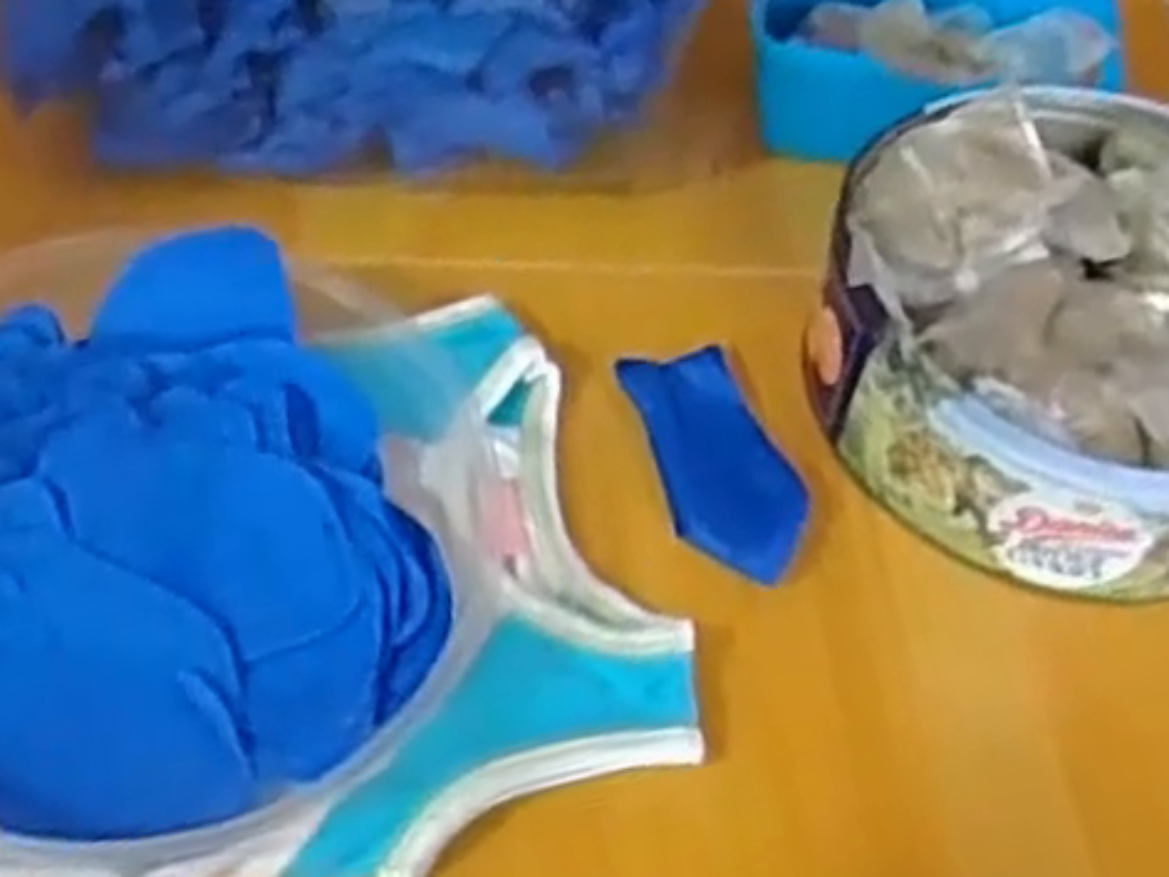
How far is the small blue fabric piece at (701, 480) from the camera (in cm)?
61.7
